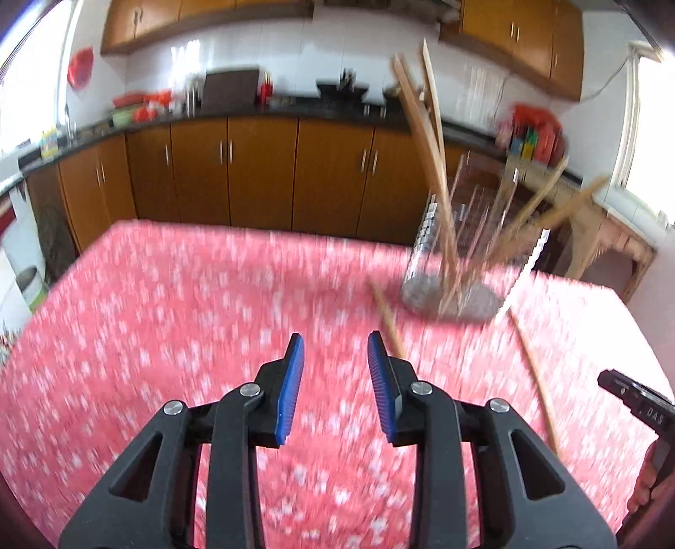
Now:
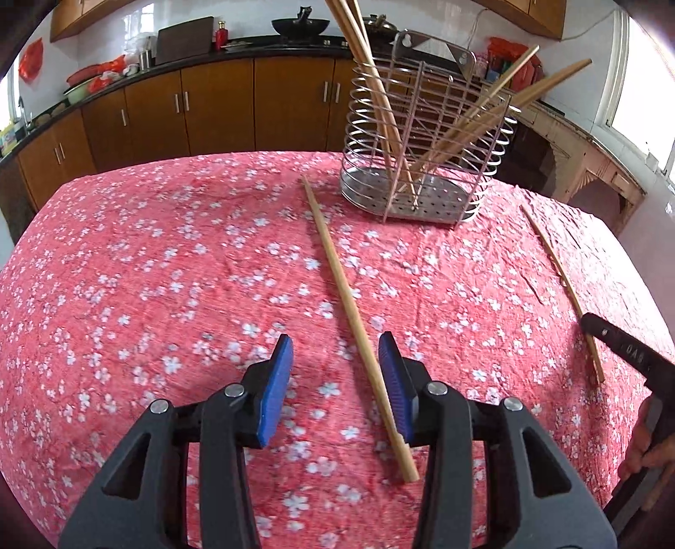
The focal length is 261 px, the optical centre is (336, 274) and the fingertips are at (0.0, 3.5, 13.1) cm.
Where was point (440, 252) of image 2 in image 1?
[476, 345]
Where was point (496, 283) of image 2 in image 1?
[516, 367]
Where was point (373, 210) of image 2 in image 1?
[428, 311]
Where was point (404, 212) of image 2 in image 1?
[451, 312]
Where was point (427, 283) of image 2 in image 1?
[467, 371]
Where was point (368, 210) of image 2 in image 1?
[424, 311]
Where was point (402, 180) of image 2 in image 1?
[453, 288]
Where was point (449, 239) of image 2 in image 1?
[483, 333]
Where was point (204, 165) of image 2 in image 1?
[278, 249]
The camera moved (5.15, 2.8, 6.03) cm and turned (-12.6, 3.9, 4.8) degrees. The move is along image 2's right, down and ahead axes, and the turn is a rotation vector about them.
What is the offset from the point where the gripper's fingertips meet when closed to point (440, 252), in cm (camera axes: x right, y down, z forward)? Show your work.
In image 1: (476, 345)
Lens distortion: too large to triangulate
Depth by eye ≈ 20.4 cm
Right of the camera ≈ 8.6 cm
Down from the camera ≈ -1.8 cm
Offset = (right, down, depth) - fingertips = (8.6, -1.8, 20.4) - (0.0, 3.5, 13.1) = (8.6, -5.3, 7.3) cm
Between the fingers? no
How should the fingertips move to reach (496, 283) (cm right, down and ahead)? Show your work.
In image 1: (516, 367)
Lens distortion: too large to triangulate
Depth by eye ≈ 19.0 cm
Right of the camera ≈ 13.4 cm
Down from the camera ≈ 0.8 cm
Offset = (right, down, depth) - fingertips = (13.4, 0.8, 19.0) - (0.0, 3.5, 13.1) = (13.4, -2.7, 5.9) cm
Between the fingers? no
